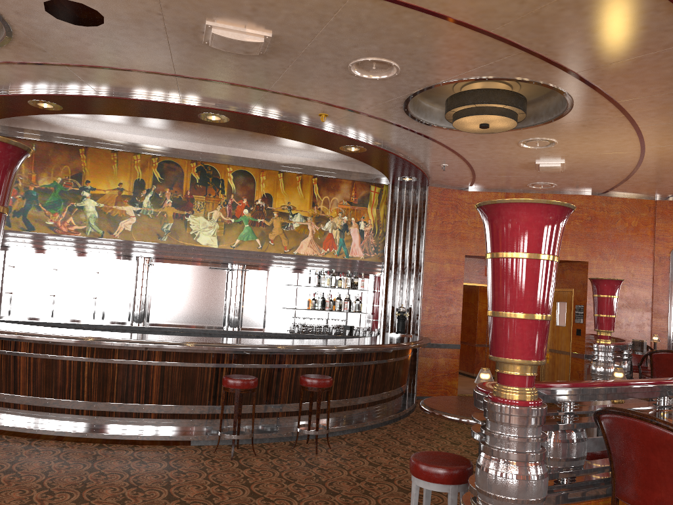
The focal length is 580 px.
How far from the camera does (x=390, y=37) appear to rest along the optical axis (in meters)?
4.45

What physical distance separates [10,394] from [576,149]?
6.99m

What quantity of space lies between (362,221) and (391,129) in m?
3.04

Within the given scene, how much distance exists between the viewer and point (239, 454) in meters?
5.72

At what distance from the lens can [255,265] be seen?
938 cm

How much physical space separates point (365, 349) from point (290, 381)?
0.96 metres

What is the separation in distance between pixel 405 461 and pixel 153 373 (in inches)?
107

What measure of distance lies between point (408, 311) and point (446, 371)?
1.31m

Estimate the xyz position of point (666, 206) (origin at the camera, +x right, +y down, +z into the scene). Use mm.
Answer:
(5474, -893, 9679)

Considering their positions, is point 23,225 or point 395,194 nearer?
point 23,225

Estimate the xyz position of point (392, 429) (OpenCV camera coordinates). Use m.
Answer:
(0.70, 2.10, 7.25)

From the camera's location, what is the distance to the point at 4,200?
1819 mm

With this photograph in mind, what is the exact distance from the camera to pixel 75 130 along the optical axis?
849cm

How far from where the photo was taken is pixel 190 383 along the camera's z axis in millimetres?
6059

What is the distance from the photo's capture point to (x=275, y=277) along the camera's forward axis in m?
9.52

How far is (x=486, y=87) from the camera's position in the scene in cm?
583

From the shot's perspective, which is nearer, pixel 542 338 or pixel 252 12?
pixel 542 338

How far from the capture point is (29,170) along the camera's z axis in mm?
8354

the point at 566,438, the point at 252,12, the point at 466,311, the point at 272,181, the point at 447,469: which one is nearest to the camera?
the point at 566,438

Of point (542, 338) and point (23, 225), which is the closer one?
point (542, 338)

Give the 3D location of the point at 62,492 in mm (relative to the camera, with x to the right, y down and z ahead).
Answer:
(-2066, 1748, 4389)

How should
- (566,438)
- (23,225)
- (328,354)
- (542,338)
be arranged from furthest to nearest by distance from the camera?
(23,225), (328,354), (566,438), (542,338)

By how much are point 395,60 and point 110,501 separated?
4.10m
